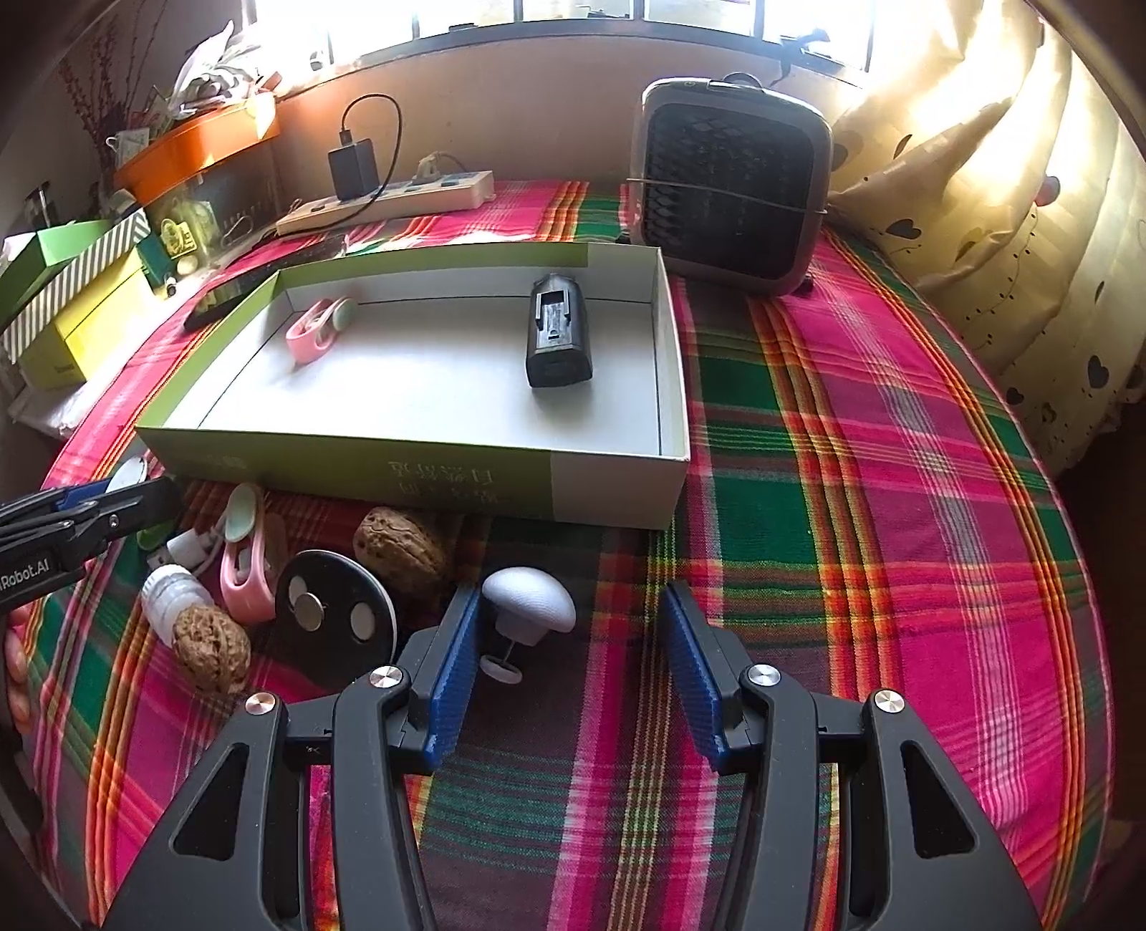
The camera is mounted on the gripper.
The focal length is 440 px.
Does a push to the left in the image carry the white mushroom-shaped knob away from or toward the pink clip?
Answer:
toward
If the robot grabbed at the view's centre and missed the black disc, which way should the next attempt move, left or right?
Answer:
left
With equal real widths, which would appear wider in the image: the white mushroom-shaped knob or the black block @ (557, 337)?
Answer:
the white mushroom-shaped knob
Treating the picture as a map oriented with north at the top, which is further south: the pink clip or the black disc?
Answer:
the black disc
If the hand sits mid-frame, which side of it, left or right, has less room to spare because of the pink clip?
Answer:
left
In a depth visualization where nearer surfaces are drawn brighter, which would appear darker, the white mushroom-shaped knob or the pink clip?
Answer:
the pink clip
